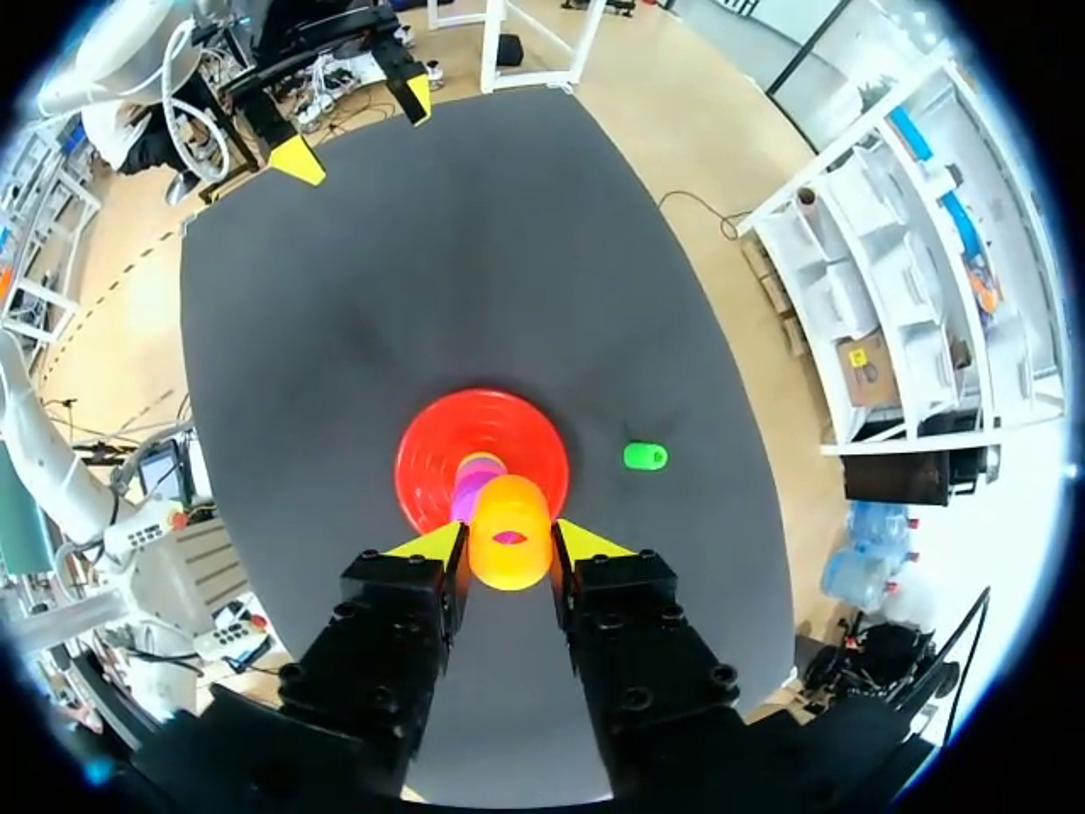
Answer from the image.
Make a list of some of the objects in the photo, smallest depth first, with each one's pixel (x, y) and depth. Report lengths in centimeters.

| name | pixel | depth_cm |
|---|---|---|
| red plate | [460, 424] | 33.4 |
| green plastic cup | [646, 457] | 33.5 |
| white plastic bin | [789, 239] | 105.7 |
| cardboard box | [795, 340] | 119.5 |
| cardboard box | [772, 285] | 122.3 |
| cardboard box | [760, 263] | 123.8 |

